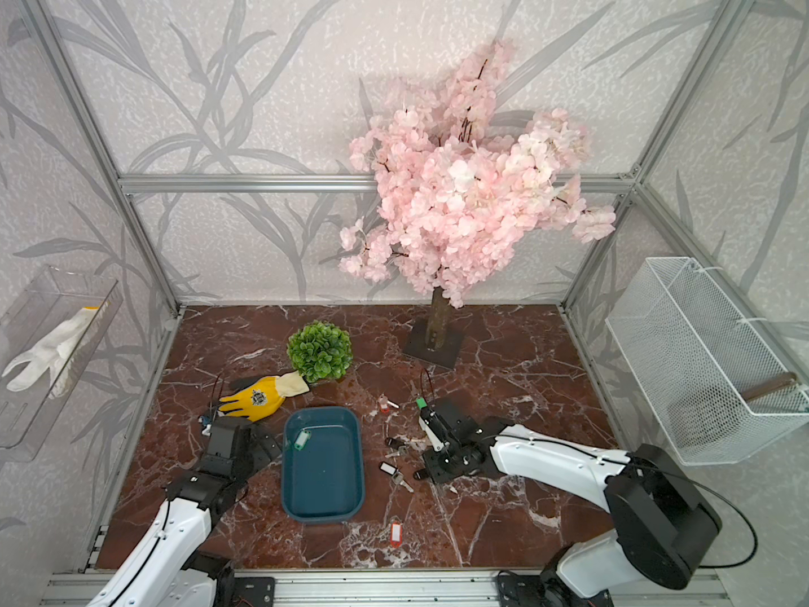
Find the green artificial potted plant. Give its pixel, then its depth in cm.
(320, 350), 95.3 cm
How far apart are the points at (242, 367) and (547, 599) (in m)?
0.81
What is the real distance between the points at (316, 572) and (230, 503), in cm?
29.3
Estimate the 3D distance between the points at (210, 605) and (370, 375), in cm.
59.7
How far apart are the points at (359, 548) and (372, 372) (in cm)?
42.3
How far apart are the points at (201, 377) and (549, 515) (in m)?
0.87
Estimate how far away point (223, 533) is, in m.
0.83
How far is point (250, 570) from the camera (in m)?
0.79
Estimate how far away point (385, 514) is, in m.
0.85
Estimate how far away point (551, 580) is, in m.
0.66
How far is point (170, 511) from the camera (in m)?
0.53
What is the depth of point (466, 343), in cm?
114.9
